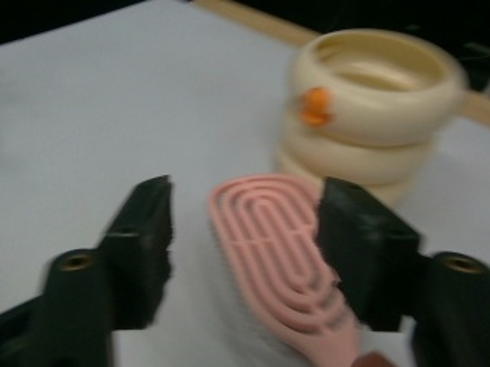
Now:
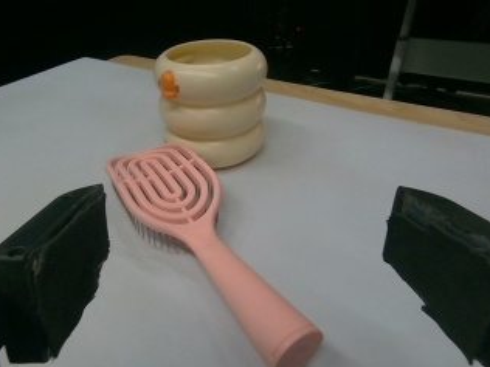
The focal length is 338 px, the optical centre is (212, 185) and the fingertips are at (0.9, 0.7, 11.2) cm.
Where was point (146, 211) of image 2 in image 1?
[262, 300]
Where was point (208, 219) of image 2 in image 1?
[351, 333]
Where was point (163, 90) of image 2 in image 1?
[303, 112]
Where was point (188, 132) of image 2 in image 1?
[317, 167]
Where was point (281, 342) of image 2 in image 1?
out of view
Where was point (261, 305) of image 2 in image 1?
out of view
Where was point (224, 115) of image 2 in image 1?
[374, 159]
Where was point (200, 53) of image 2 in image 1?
[352, 45]
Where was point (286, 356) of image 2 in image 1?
out of view
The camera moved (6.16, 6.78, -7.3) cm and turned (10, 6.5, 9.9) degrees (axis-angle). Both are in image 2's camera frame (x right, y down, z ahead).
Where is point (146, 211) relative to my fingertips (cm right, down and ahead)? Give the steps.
Match in image 1: (262, 300)
Lens distortion: small
With the camera's turn undone = (262, 300) rotated by (-10, -6.5, -9.9) degrees = (251, 360)
Disparity in y = 360 - 211 = 149 px
Pixels from centre = 360 - 185 = 175 px
Depth = (focal length * move down - pixels from centre * move ahead) / disparity = (338 * 6.78 - 175 * (-7.3)) / 149 = (2291.64 - (-1277.5)) / 149 = 3569.14 / 149 = 24.0 cm
Right of the camera = (x - centre x) * depth / focal length = (146 - 212) * 24.0 / 338 = -4.7 cm
Down from the camera = (y - centre y) * depth / focal length = (211 - 185) * 24.0 / 338 = 1.8 cm
From the fingertips = (right, down, depth) - fingertips = (-4.7, 1.8, 24.0) - (0.9, 0.7, 11.2) = (-5.6, 1.1, 12.8) cm
Between the fingers? no
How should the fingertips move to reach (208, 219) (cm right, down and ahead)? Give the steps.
Match in image 1: (351, 333)
Lens distortion: small
With the camera's turn undone = (351, 333) rotated by (-10, -6.5, -9.9) degrees = (347, 375)
Disparity in y = 375 - 219 = 156 px
Pixels from centre = 375 - 185 = 190 px
Depth = (focal length * move down - pixels from centre * move ahead) / disparity = (338 * 6.78 - 190 * (-7.3)) / 156 = (2291.64 - (-1387)) / 156 = 3678.64 / 156 = 23.6 cm
Right of the camera = (x - centre x) * depth / focal length = (208 - 212) * 23.6 / 338 = -0.3 cm
Down from the camera = (y - centre y) * depth / focal length = (219 - 185) * 23.6 / 338 = 2.4 cm
From the fingertips = (right, down, depth) - fingertips = (-0.3, 2.4, 23.6) - (0.9, 0.7, 11.2) = (-1.2, 1.7, 12.4) cm
Between the fingers? no
